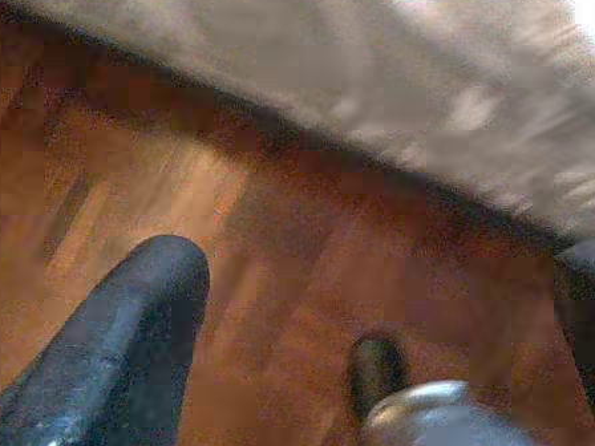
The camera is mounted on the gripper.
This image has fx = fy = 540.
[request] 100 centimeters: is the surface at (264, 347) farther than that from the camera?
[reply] no
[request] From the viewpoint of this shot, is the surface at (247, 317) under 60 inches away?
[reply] yes
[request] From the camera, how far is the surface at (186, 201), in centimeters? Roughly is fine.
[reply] 67
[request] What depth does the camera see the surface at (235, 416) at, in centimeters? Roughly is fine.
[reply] 64
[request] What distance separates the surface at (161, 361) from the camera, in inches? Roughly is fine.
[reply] 3
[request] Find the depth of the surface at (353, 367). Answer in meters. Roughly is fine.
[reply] 0.63
